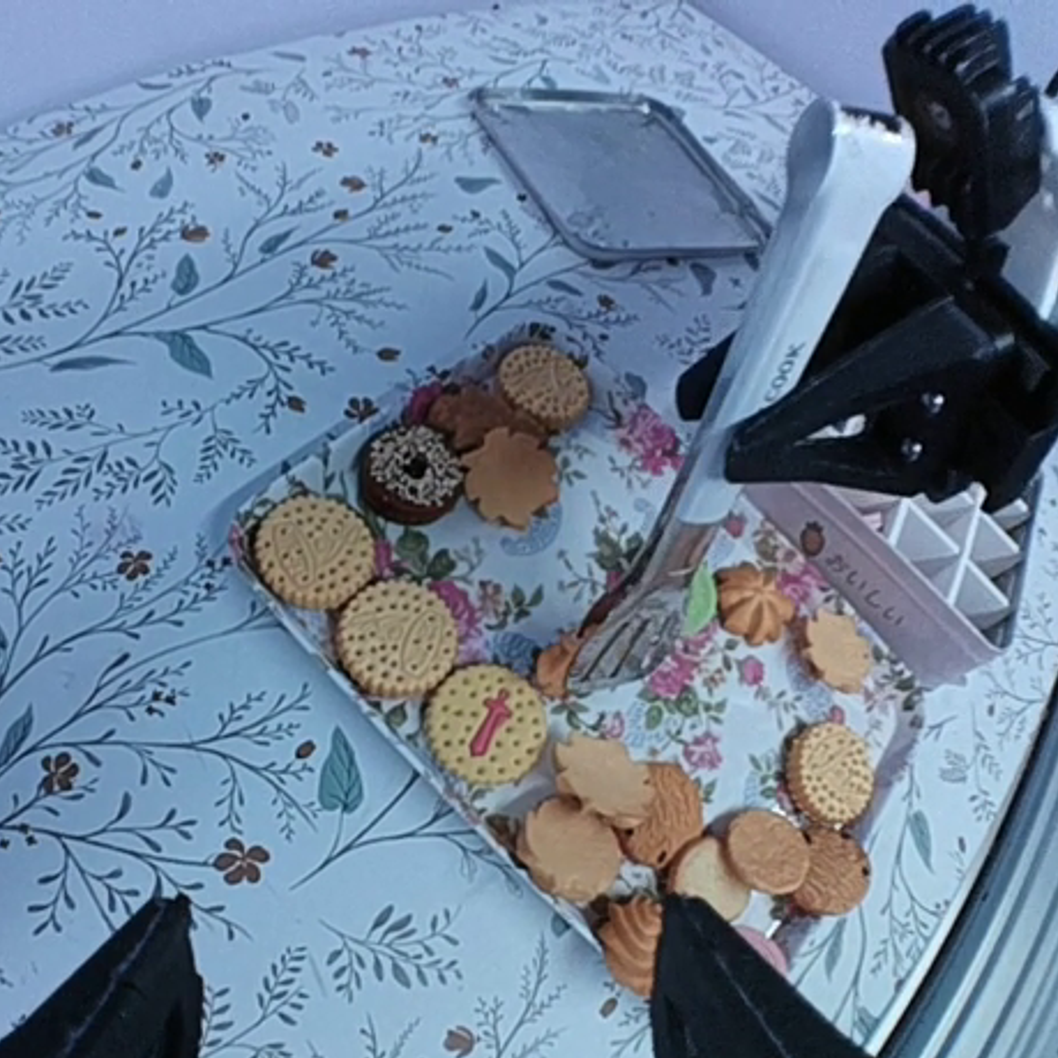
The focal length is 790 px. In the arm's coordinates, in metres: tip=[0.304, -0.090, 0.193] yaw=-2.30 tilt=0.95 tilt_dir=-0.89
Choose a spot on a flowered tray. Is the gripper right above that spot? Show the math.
Flowered tray: pixel (715, 713)
Going straight down, the gripper lands at: (317, 927)
Offset right in the image: about 0.169 m
Offset up in the image: about 0.087 m
Image right, in the arm's axes = (cos(yaw), sin(yaw)) = (cos(-2.30), sin(-2.30)) = (-0.666, -0.746)
Image up, in the arm's axes = (-sin(yaw), cos(yaw)) = (0.746, -0.666)
Move = offset right * image right + offset up * image up = 0.169 * (-0.666, -0.746) + 0.087 * (0.746, -0.666) = (-0.048, -0.184) m
Target = tip + move = (0.304, -0.090) + (-0.048, -0.184) = (0.256, -0.274) m
Distance to move = sqrt((-0.048)^2 + (-0.184)^2) = 0.190 m
Lined up (within 0.02 m)? 0.190 >= 0.02, so no
